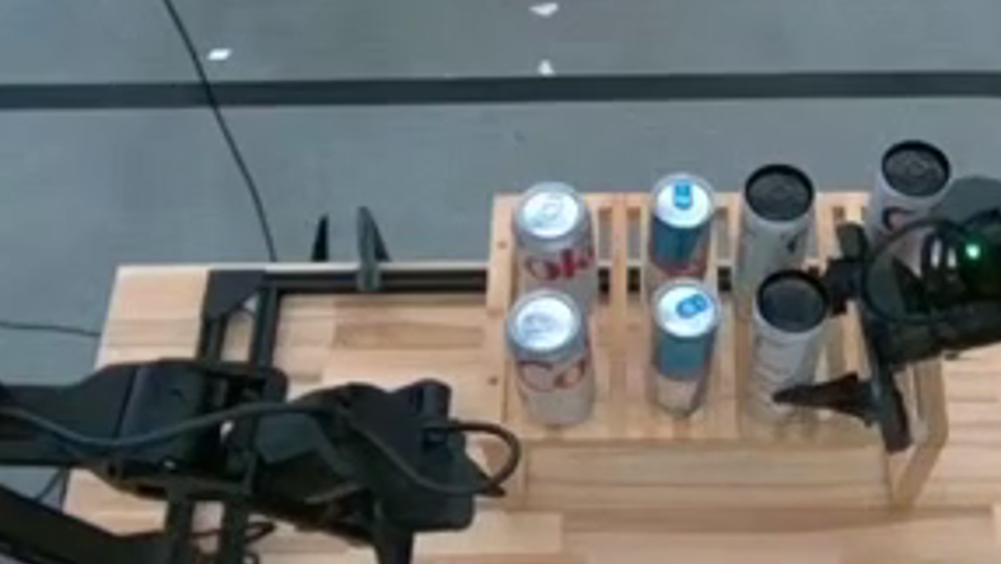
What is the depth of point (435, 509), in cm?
67.9
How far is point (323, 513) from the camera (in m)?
0.69
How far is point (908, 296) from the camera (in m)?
0.81
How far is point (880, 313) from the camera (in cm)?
80.4
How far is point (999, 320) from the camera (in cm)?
84.0
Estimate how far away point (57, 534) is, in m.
0.83
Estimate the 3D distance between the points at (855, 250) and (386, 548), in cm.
42.3
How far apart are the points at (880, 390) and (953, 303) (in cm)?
8.8
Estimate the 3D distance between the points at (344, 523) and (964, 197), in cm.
48.3
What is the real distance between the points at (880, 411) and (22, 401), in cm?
56.1
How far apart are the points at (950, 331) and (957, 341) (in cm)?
1.7
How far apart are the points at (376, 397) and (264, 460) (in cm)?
7.2
